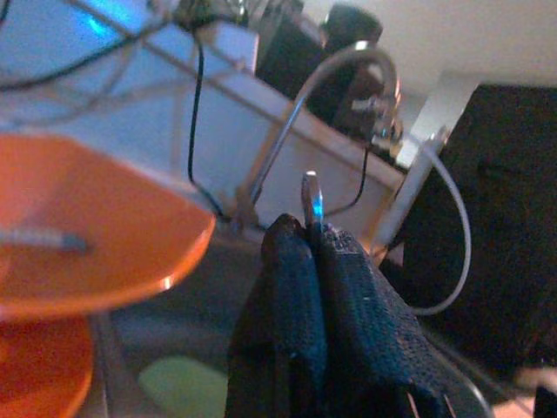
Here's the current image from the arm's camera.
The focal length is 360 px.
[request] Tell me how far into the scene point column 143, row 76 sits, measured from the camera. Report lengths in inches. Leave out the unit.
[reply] 18.8
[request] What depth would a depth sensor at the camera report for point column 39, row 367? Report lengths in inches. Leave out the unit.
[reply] 6.6
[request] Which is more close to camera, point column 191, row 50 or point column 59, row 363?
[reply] point column 59, row 363
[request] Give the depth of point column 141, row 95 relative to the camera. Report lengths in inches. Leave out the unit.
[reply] 19.2
